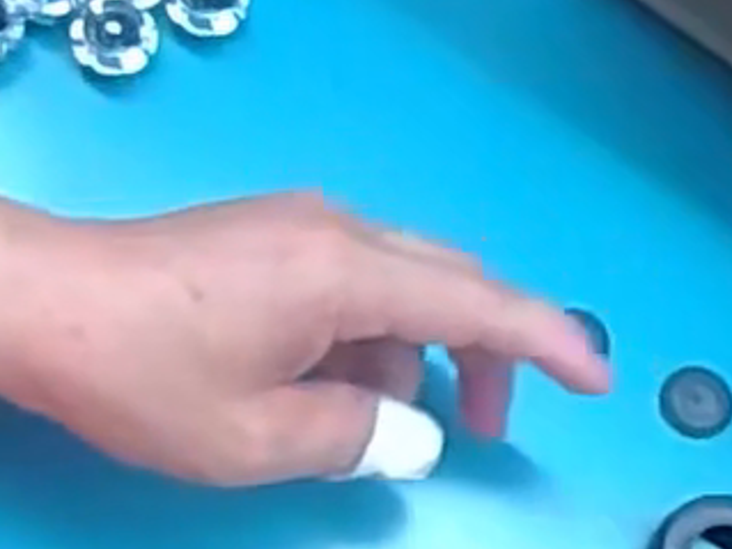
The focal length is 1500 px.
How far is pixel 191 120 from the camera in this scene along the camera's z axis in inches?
18.59

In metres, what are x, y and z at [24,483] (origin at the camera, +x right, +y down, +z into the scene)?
(-0.094, 0.058, 0.410)

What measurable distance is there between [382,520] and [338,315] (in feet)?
0.317

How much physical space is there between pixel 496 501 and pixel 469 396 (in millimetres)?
41

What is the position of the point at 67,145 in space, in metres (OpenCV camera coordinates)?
(-0.094, -0.040, 0.468)

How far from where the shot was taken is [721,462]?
44.1cm

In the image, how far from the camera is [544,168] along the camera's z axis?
480 mm

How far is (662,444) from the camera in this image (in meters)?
0.443

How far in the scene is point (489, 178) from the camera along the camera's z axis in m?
0.479

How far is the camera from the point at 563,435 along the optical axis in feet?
1.458

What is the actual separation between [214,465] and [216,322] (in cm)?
3.5

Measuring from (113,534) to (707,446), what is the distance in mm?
173

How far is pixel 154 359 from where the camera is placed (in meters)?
0.349

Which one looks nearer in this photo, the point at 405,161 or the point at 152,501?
the point at 152,501

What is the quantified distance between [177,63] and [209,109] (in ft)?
0.059

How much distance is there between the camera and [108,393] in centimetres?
35.3

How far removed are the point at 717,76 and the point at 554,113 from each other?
5.4 cm

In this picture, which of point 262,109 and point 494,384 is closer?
point 494,384

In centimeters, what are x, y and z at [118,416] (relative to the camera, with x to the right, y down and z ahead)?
(-5.9, 3.4, 35.5)

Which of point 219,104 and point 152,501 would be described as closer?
point 152,501

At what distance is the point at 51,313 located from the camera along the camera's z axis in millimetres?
350
